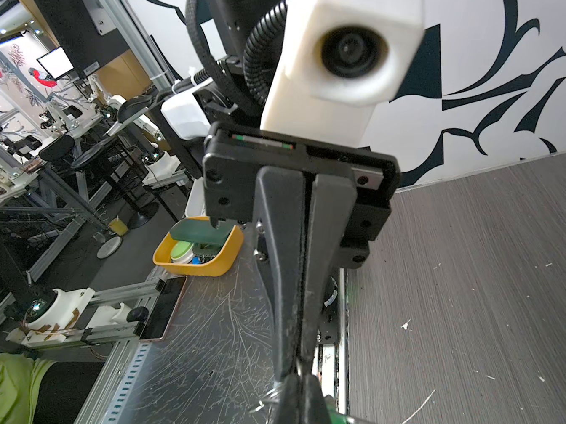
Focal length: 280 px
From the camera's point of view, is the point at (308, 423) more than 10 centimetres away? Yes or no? No.
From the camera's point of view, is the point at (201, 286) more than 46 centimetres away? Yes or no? Yes.
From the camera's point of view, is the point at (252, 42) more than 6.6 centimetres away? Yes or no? Yes.
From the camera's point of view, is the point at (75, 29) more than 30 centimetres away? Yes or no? Yes.
